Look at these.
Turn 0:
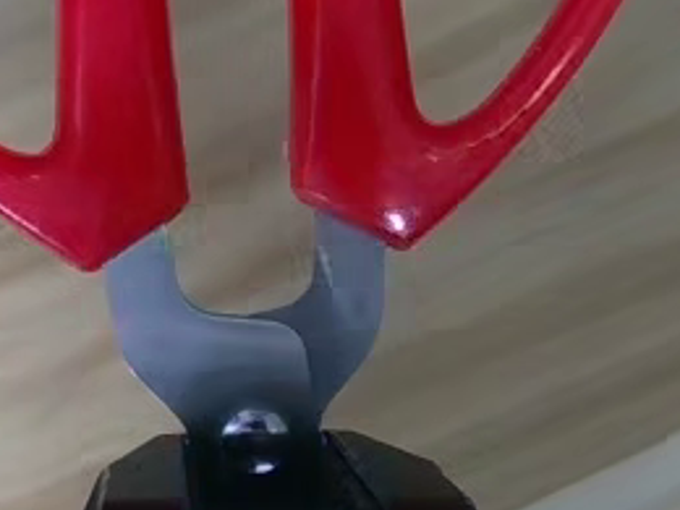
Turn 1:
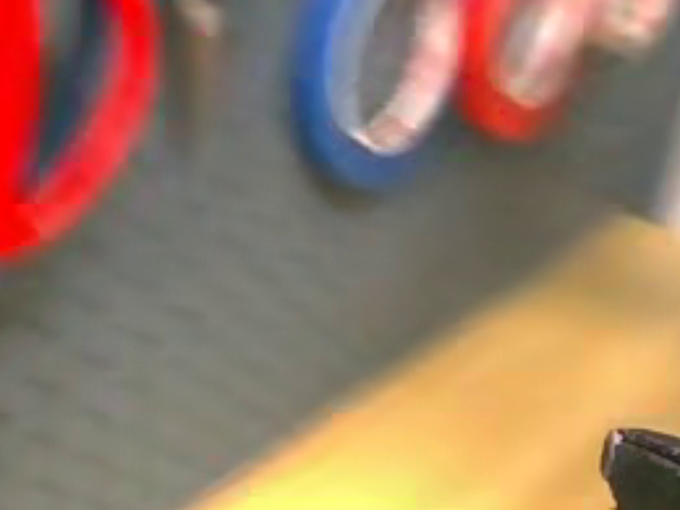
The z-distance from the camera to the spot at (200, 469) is 48 centimeters.
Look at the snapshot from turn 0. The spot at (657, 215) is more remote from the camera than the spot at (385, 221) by 14 centimeters.
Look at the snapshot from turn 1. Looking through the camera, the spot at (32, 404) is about 37 centimeters away.
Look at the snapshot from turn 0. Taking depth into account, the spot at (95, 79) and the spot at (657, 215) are 17 centimeters apart.
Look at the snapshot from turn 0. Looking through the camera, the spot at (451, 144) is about 9 centimeters away.
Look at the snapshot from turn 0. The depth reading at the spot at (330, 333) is 10 centimeters.
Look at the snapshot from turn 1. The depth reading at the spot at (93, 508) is 42 centimeters.
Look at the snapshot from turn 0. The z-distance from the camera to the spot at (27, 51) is 21 centimeters.
